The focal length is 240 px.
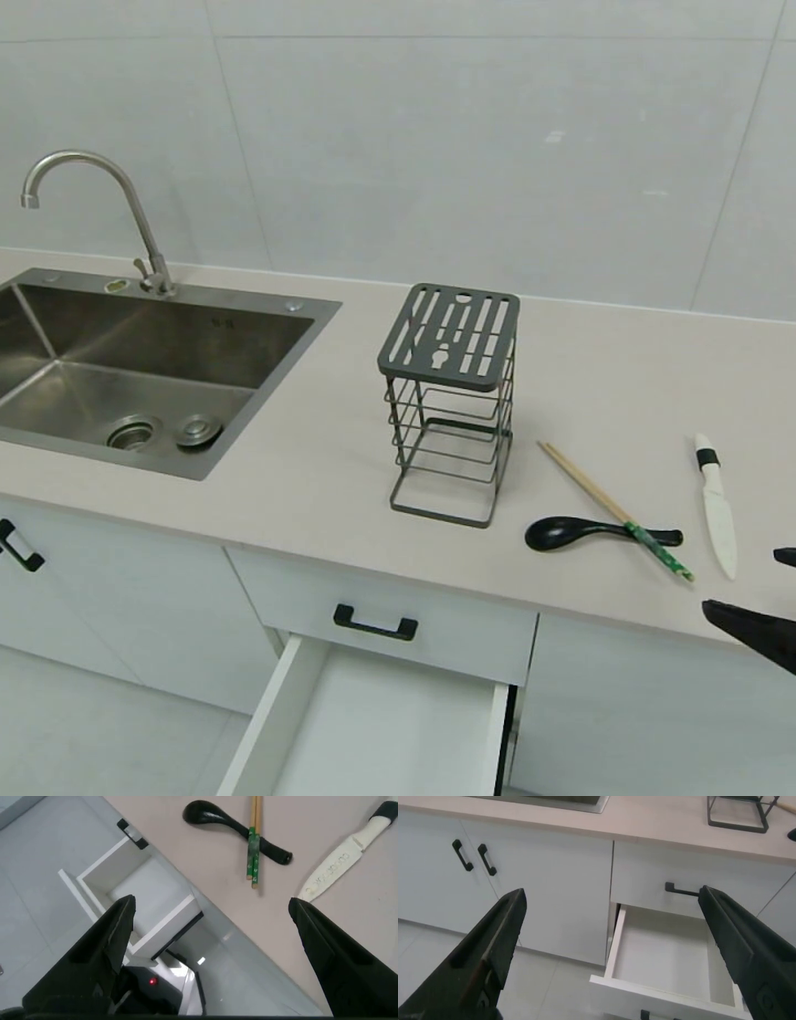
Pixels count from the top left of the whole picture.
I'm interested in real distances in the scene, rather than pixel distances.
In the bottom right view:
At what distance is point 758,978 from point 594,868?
1.782 feet

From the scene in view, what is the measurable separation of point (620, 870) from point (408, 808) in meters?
0.536

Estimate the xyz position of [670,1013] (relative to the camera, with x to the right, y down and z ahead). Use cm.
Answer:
(17.7, 25.3, 57.8)

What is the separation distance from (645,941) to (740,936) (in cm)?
74.5

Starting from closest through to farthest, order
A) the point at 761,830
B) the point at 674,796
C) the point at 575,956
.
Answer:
the point at 761,830 < the point at 674,796 < the point at 575,956

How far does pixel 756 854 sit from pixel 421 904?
1181 millimetres

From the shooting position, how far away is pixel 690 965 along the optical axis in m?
0.777

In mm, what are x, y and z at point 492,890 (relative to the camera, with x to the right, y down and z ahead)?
(-350, -59, 792)

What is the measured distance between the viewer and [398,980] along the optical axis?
44.16 inches

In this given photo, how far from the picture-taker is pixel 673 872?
1.845 ft

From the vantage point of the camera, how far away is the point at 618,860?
0.572 meters

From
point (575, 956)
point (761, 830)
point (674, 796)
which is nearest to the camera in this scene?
point (761, 830)

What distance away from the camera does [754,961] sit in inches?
3.45

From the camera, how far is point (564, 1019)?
101.9cm

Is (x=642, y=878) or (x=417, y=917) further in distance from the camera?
(x=417, y=917)

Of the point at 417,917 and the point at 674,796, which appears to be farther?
the point at 417,917

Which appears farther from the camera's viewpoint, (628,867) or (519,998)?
(519,998)

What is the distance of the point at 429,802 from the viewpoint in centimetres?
57.8

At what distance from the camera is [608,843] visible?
1.763 ft

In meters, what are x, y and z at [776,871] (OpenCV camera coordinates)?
(0.372, -0.075, 0.496)

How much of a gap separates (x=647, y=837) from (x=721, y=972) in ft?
1.443

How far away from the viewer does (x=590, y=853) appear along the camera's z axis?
1.873 ft

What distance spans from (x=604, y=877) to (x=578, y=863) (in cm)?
7.9
